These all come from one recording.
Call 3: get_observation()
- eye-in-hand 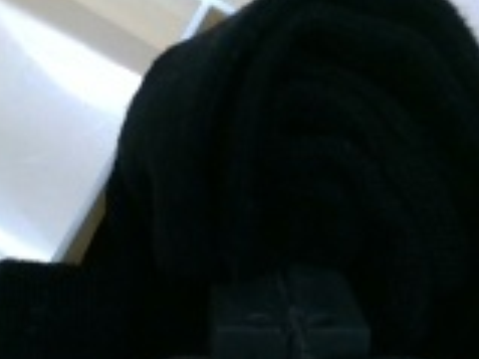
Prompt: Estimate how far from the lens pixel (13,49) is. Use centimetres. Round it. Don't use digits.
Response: fourteen centimetres

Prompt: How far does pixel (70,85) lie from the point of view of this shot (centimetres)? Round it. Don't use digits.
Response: fourteen centimetres

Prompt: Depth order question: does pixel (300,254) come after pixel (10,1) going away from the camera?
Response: no

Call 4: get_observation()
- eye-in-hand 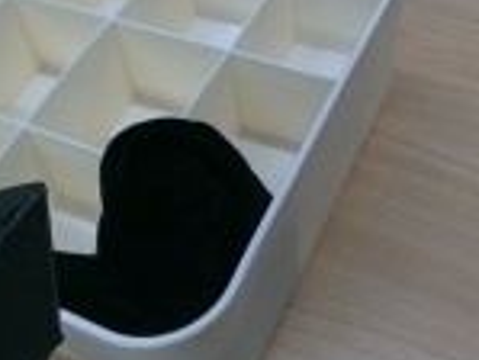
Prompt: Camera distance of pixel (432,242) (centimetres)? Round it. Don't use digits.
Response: twenty-seven centimetres

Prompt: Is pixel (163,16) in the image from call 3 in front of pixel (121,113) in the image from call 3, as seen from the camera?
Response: yes

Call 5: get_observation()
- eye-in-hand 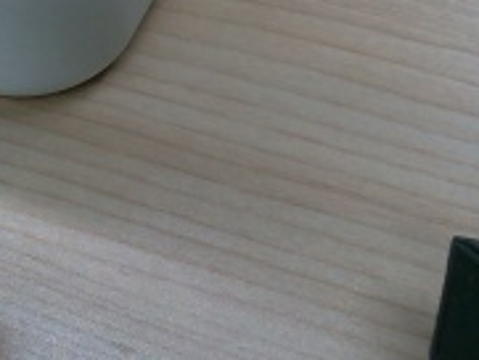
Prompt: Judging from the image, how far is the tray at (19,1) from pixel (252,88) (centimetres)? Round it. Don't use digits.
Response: six centimetres

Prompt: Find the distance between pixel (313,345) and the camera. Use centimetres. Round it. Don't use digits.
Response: ten centimetres

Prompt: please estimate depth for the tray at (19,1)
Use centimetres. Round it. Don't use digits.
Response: ten centimetres

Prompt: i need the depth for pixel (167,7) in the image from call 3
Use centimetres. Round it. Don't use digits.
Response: nine centimetres

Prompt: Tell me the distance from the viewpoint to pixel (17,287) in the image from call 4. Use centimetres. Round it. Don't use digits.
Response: eight centimetres

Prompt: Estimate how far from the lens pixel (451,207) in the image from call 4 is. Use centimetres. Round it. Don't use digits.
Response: twenty-eight centimetres

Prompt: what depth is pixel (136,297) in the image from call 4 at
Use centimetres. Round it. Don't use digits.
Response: twenty-two centimetres

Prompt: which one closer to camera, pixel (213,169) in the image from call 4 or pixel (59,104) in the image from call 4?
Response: pixel (213,169) in the image from call 4

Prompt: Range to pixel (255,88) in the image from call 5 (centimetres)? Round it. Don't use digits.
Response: thirteen centimetres

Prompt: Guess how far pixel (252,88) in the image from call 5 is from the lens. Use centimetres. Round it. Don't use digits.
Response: thirteen centimetres

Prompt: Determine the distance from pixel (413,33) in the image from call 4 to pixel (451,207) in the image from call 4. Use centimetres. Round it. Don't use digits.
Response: ten centimetres

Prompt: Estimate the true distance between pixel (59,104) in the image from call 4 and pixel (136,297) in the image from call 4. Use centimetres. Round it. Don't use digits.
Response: ten centimetres

